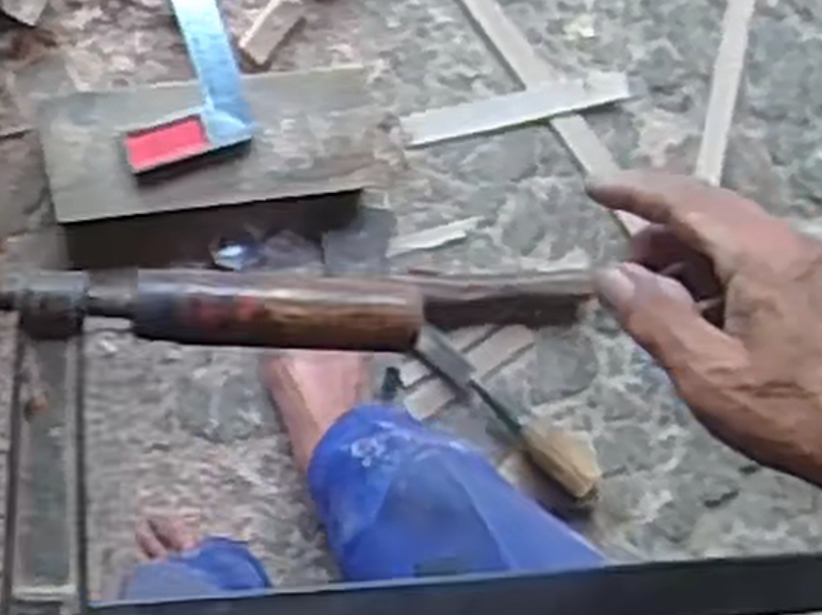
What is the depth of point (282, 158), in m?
1.145
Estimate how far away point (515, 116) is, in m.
1.235
